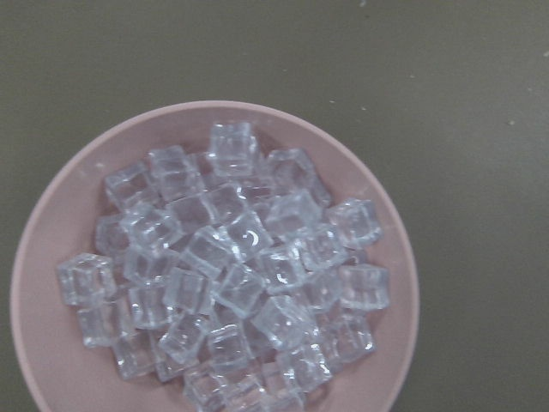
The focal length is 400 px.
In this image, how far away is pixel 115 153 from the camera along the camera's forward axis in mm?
206

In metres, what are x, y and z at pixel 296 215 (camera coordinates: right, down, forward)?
(0.012, 0.004, 0.226)

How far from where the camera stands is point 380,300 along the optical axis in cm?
23.1

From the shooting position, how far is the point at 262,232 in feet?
0.769

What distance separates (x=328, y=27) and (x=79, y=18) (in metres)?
0.184

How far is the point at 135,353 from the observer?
0.785ft

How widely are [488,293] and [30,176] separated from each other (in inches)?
14.07

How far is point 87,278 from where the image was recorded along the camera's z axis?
222 mm

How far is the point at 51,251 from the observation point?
205 mm

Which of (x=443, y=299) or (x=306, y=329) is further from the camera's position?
(x=443, y=299)

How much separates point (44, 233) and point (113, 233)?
41mm

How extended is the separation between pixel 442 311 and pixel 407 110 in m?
0.161

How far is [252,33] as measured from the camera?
0.303 m

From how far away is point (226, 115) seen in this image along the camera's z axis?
209mm

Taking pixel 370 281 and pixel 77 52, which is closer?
pixel 370 281

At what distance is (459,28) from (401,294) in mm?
237

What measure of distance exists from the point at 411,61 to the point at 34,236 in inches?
11.43

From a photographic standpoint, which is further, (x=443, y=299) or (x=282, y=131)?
(x=443, y=299)

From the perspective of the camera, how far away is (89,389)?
218 millimetres

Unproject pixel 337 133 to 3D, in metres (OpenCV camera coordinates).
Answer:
(0.048, -0.058, 0.309)

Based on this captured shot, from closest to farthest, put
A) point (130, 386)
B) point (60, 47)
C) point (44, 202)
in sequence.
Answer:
point (44, 202)
point (130, 386)
point (60, 47)

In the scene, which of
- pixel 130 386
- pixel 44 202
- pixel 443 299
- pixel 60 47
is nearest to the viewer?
pixel 44 202

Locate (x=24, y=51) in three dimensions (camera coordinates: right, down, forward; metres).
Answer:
(-0.177, -0.111, 0.280)
